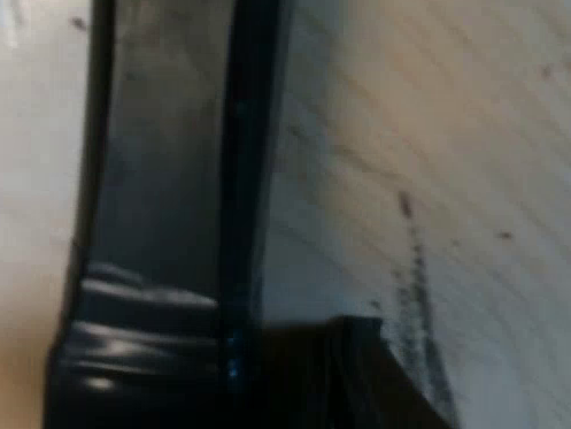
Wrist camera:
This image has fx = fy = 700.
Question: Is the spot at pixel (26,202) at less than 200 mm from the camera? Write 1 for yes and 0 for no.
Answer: 1

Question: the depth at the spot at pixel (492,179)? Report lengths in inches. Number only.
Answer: 3.8

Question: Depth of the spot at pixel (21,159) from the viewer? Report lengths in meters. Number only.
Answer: 0.095

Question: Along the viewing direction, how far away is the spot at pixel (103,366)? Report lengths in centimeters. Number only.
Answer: 9.2

